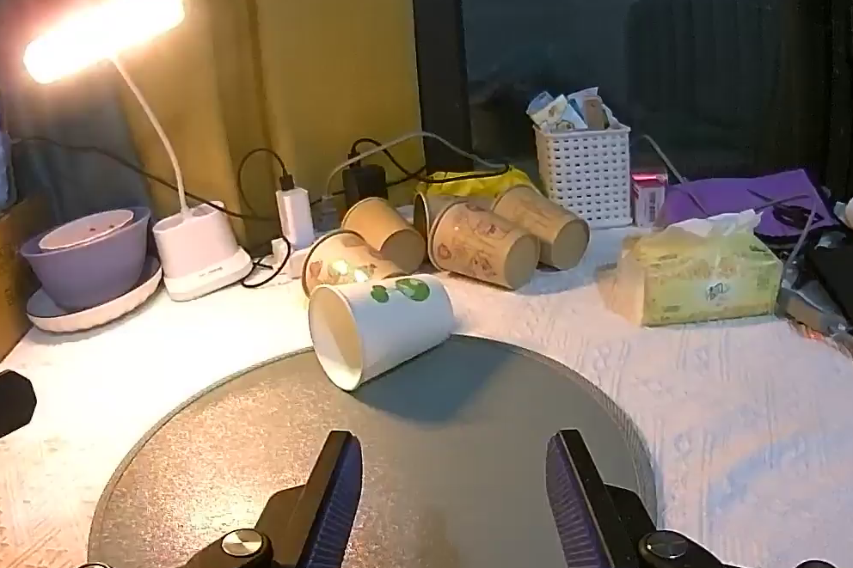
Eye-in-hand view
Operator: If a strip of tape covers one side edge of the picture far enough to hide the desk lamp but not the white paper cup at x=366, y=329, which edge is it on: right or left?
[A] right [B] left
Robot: B
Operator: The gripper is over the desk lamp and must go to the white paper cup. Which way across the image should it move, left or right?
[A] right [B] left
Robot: A
